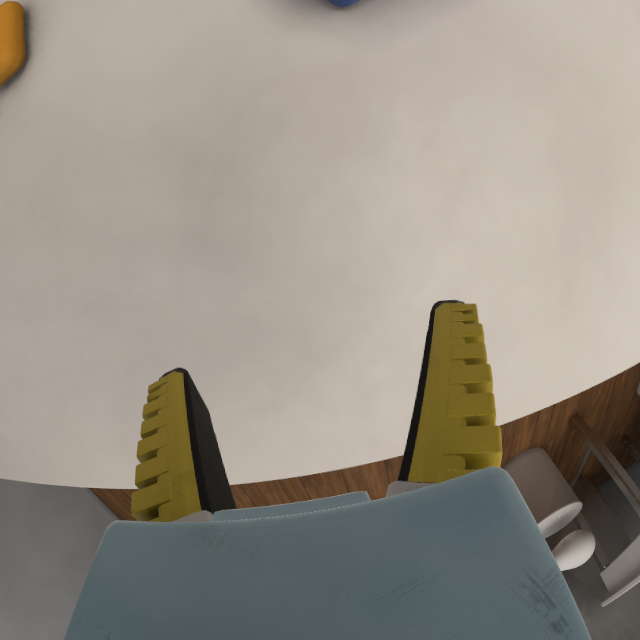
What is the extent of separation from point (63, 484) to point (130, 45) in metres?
0.560

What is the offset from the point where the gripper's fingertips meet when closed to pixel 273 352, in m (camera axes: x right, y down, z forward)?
(-0.033, 0.006, 0.115)

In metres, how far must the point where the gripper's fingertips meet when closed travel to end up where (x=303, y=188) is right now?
0.125

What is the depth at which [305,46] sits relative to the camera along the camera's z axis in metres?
0.161

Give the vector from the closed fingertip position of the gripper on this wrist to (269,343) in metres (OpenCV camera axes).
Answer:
(-0.035, -0.001, 0.112)

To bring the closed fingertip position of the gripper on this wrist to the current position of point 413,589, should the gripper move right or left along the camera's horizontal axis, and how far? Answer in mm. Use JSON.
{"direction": "right", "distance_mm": 16}

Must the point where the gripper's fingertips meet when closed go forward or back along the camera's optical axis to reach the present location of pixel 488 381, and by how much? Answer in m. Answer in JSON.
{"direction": "back", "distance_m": 0.063}

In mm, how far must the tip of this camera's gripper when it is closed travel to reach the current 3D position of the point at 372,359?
130

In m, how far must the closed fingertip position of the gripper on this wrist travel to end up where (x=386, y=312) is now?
0.119

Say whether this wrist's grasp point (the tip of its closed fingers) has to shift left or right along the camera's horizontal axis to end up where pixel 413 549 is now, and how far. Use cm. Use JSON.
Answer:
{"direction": "right", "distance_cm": 1.7}

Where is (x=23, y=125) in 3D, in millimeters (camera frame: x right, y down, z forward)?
(-255, -167, 159)

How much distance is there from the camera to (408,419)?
289mm

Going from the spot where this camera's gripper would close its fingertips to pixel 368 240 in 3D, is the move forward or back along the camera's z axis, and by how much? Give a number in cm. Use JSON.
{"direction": "forward", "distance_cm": 8.0}

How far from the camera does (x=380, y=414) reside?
0.934 feet

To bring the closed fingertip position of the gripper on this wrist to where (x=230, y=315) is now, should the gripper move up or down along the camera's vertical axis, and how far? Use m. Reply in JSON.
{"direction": "up", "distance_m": 0.023}

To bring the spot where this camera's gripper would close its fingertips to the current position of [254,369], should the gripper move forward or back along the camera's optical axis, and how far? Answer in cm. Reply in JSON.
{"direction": "forward", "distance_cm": 12.1}

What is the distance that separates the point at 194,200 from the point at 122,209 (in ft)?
0.197

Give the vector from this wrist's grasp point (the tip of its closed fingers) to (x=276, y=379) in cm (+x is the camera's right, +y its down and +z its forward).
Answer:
(-3.2, 3.0, 12.6)

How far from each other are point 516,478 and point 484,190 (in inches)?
67.29

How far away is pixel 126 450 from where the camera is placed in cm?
30.4
